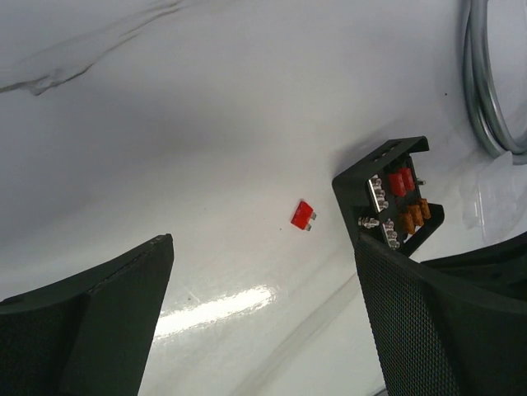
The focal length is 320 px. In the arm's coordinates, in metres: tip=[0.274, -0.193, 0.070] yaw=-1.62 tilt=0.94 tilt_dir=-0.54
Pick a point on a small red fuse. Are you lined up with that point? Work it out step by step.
Small red fuse: at (305, 214)
Where the gripper would land if lowered vertically: (198, 220)
Gap right in the picture ≈ 0.084 m
Gap up in the picture ≈ -0.002 m
Picture right, in the arm's axes = (cos(yaw), sin(yaw)) = (cos(-1.62), sin(-1.62)) = (-0.049, -0.999)
Picture up, in the arm's axes = (-sin(yaw), cos(yaw)) = (0.999, -0.049)
Move = gap right × picture right + gap up × picture up = 0.084 × (-0.049, -0.999) + (-0.002) × (0.999, -0.049) = (-0.006, -0.084) m
Target = tip + move = (0.274, -0.193) + (-0.006, -0.084) = (0.268, -0.277) m
Distance to move = √((-0.006)² + (-0.084)²) = 0.084 m
Lined up (within 0.02 m)? 0.084 ≥ 0.02, so no
